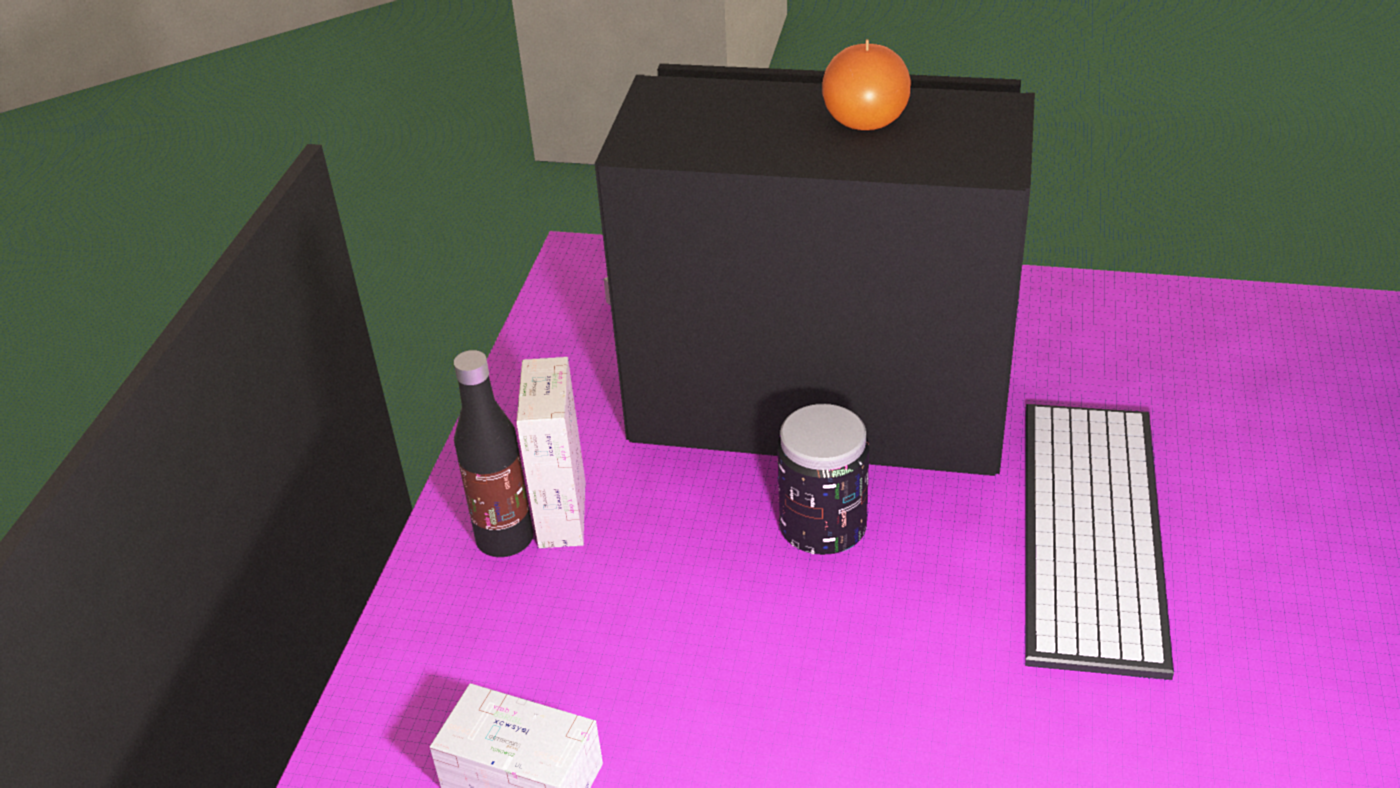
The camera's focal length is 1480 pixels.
> Give me the range from the camera to the bottle at [490, 463]. Measure in cm.
141
> Give me the range from the camera to the jar at [823, 479]. Measure in cm.
139
> Give me the range from the camera to the box at [552, 451]. Measure in cm.
141
> Give me the range from the camera to the keyboard at [1093, 544]. Measure in cm.
144
> Give me the range from the camera to pixel [748, 378]. Measure in cm.
152
> Give me the range from the camera to pixel [1326, 42]. Measure in cm.
371
> camera distance: pixel [898, 249] less than pixel [1127, 408]? Return a boolean.
True
> More than 540 cm between the camera and pixel [1147, 130]? Return a boolean.
False
